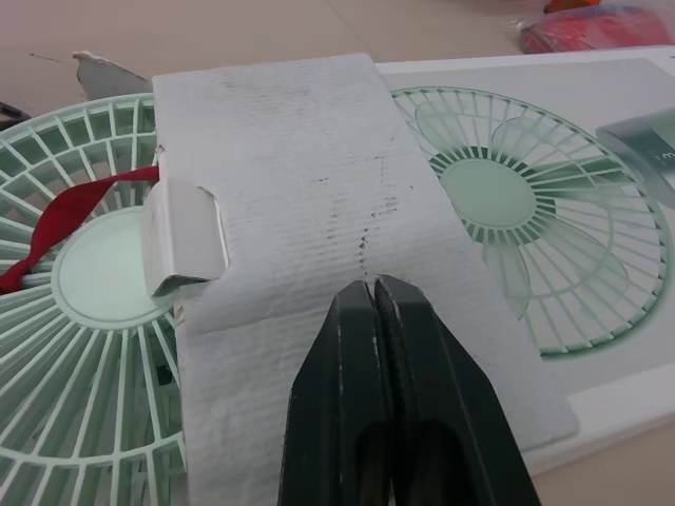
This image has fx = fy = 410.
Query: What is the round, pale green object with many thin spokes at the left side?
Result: It is the front grille of a fan.
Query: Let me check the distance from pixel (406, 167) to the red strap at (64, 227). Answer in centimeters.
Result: Approx. 9.8 centimetres
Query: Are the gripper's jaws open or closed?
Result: Closed or nearly closed
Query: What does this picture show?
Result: A dark gripper points at a white cardboard piece lying between a pale green fan grille and a white box with a picture of a similar green fan.
